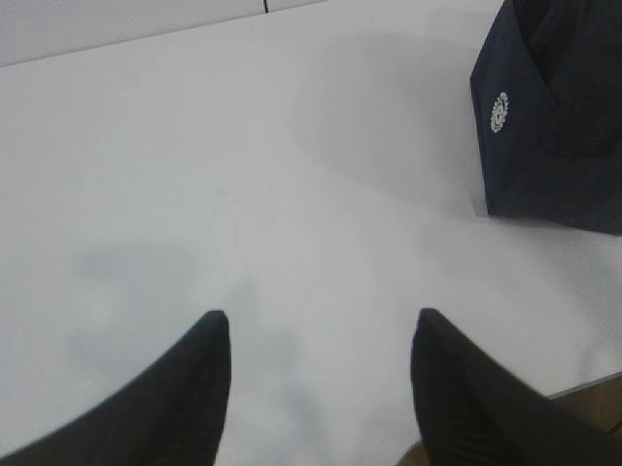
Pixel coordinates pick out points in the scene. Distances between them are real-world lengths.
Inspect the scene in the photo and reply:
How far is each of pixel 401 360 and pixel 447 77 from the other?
0.359 m

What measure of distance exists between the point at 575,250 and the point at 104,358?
41.5 centimetres

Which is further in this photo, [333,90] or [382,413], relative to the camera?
[333,90]

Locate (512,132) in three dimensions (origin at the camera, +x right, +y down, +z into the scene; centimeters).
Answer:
(16.7, -7.0, 39.8)

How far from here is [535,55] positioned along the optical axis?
37.6 cm

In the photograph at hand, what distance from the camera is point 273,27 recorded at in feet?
2.207

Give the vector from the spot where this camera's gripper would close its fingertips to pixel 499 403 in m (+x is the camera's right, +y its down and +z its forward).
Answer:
(0.028, -0.002, -0.044)

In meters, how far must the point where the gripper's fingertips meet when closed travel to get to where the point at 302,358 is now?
0.278

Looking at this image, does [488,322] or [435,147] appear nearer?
[488,322]

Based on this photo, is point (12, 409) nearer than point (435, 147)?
Yes

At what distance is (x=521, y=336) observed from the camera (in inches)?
15.11

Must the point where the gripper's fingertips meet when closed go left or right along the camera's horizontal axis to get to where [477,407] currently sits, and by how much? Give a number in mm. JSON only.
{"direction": "right", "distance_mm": 24}

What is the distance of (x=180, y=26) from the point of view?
2.203 ft

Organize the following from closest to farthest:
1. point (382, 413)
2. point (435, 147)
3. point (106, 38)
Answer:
point (382, 413), point (435, 147), point (106, 38)

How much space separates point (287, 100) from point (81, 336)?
0.339 meters

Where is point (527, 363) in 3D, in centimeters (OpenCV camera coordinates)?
(16.6, 11.3, 37.1)

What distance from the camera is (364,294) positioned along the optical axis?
1.363 feet

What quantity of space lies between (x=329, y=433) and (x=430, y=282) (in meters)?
0.151

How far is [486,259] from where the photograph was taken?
427 millimetres

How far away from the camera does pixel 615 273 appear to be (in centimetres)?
41.0

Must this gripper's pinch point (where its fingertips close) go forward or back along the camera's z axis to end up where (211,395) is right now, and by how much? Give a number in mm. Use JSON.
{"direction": "back", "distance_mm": 19}

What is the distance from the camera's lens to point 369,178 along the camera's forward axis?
0.495m

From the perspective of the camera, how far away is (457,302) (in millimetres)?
405

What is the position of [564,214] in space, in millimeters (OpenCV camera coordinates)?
(219, -3, 417)

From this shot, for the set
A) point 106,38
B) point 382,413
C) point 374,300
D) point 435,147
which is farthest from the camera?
point 106,38

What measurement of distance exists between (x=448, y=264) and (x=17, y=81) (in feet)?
1.956

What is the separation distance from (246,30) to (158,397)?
0.664 m
